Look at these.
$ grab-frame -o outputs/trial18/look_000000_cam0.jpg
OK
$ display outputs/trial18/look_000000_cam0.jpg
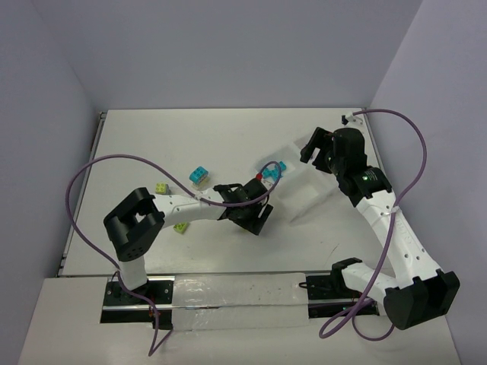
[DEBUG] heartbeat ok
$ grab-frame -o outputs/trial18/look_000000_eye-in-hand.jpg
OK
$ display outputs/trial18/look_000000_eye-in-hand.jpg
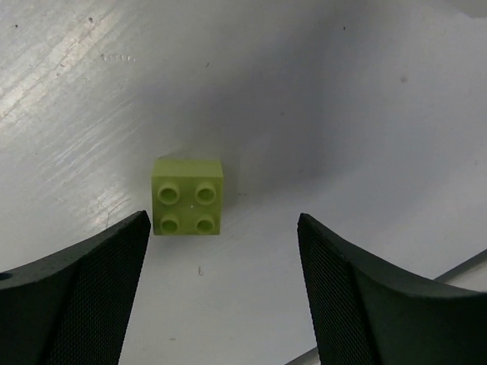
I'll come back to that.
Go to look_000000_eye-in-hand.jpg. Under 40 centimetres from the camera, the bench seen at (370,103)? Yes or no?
yes
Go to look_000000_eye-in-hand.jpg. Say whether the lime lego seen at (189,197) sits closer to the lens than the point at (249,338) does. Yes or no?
yes
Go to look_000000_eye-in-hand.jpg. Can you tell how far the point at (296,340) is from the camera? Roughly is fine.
22 centimetres
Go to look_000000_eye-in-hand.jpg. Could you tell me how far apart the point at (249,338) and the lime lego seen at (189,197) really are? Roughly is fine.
12 centimetres
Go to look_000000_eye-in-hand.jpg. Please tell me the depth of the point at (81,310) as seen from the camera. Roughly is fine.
9 centimetres
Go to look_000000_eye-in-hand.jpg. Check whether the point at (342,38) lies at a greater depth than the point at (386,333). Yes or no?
yes
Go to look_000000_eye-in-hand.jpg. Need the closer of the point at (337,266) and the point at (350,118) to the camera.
the point at (337,266)
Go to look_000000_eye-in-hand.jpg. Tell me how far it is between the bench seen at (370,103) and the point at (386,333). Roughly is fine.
12 centimetres
